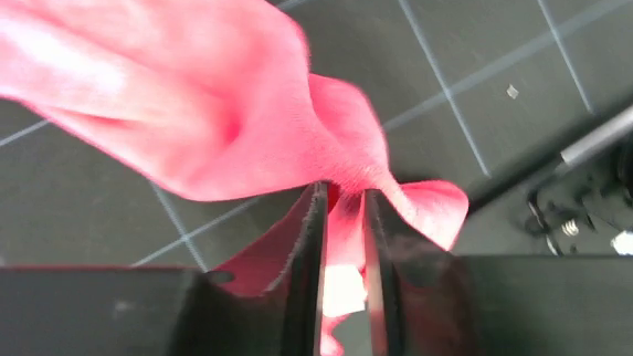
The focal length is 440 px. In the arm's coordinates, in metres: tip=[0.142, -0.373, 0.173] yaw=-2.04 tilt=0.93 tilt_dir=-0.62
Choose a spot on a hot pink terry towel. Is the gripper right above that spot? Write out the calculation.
Hot pink terry towel: at (138, 50)
Going straight down, the gripper lands at: (301, 182)
Gap right in the image ~ -0.105 m
Gap up in the image ~ 0.083 m
Image right, in the arm's axes = (cos(yaw), sin(yaw)) = (cos(-2.04), sin(-2.04)) = (-0.452, -0.892)
Image up, in the arm's axes = (-sin(yaw), cos(yaw)) = (0.892, -0.452)
Move = gap right * image right + gap up * image up = -0.105 * (-0.452, -0.892) + 0.083 * (0.892, -0.452) = (0.121, 0.056) m
New position = tip + move = (0.142, -0.373) + (0.121, 0.056) = (0.263, -0.317) m
Distance to move = sqrt(0.121**2 + 0.056**2) = 0.133 m
Lined up (within 0.02 m)? 0.133 >= 0.02, so no
